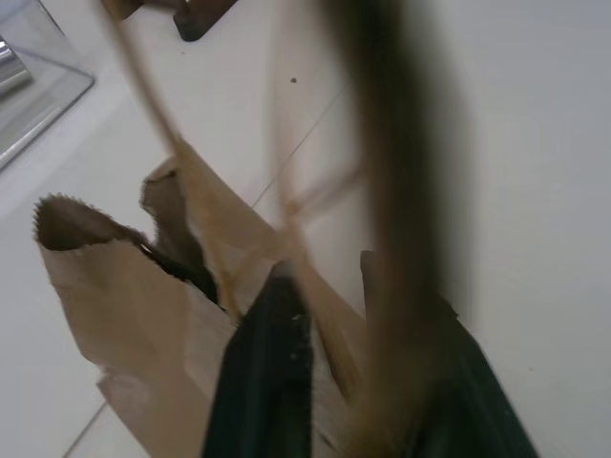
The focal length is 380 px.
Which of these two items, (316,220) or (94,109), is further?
(94,109)

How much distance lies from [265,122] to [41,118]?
0.672 feet

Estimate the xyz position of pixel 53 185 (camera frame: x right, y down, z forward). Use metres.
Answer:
(-0.196, -0.035, 0.292)

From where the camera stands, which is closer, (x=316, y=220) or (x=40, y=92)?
(x=316, y=220)

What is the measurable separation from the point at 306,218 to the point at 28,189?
22.8 cm

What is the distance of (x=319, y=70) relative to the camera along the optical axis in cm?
31.2

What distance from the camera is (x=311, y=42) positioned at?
329 mm

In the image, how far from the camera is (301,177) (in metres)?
0.262

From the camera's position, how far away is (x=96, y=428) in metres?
0.200

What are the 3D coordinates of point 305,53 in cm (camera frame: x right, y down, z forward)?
(0.1, -15.2, 32.3)

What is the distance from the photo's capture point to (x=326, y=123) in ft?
0.933

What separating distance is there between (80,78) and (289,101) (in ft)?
0.668

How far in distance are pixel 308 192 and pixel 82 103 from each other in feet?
0.763

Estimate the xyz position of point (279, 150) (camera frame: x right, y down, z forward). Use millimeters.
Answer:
(-19, -59, 278)

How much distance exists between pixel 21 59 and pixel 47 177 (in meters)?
0.161

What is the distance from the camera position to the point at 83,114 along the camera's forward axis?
32.4 centimetres

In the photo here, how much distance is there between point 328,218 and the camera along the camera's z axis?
0.236 meters

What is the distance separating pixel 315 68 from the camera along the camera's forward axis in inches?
12.34

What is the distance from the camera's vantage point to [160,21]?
0.373 m

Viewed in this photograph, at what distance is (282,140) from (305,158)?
2.5 centimetres
